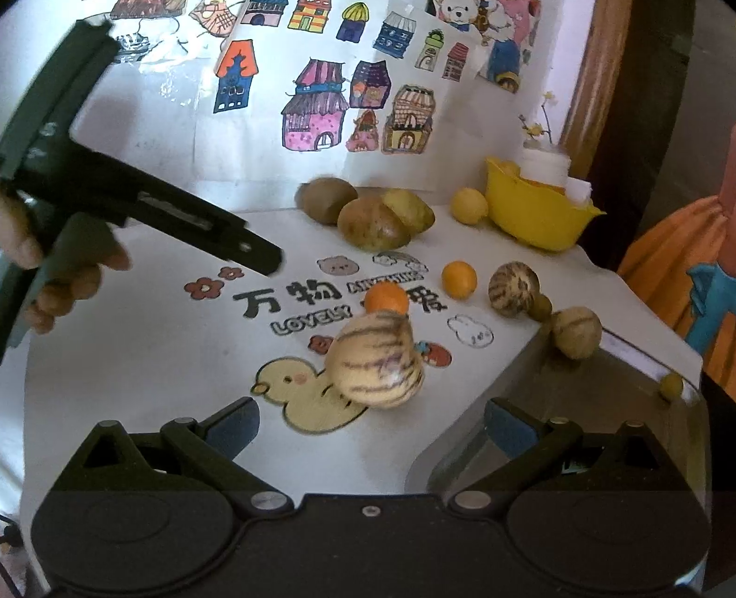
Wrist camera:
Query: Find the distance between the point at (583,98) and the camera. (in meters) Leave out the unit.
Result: 0.465
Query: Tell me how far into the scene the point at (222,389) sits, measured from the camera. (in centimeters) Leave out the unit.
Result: 17.9
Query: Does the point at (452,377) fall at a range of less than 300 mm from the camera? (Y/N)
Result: Y
